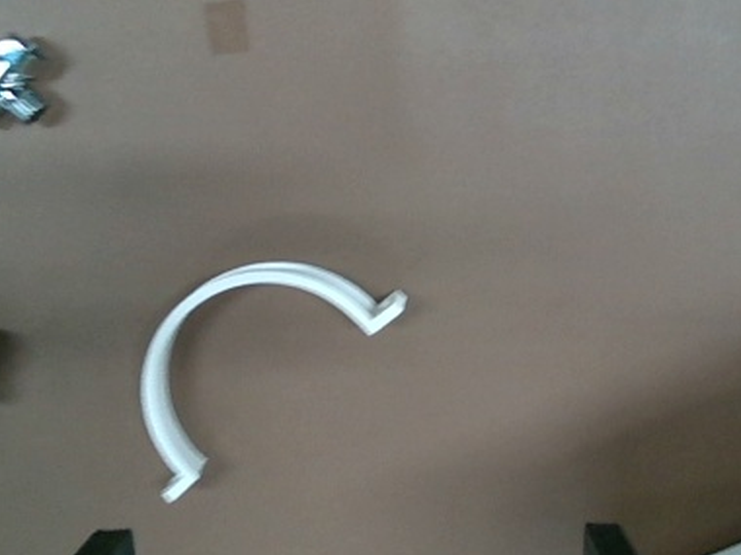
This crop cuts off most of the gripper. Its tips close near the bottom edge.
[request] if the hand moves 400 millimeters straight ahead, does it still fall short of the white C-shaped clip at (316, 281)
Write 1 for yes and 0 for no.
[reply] 0
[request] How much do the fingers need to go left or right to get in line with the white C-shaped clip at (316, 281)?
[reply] 0.048 meters to the left
